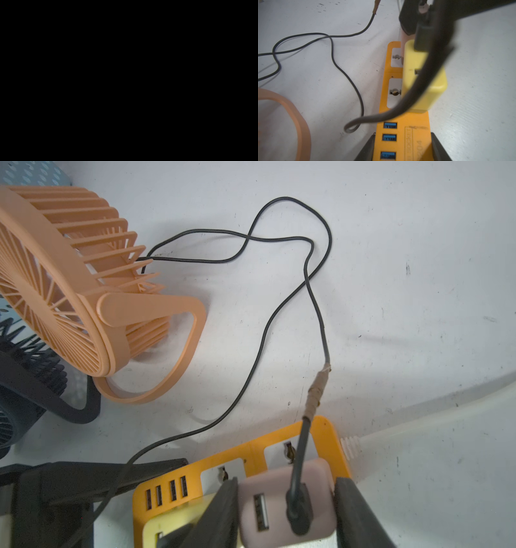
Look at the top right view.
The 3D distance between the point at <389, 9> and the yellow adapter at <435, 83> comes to 0.274m.
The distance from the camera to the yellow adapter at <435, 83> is 0.064m.
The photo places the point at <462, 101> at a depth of 0.132m.
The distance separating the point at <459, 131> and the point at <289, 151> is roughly 0.214m.
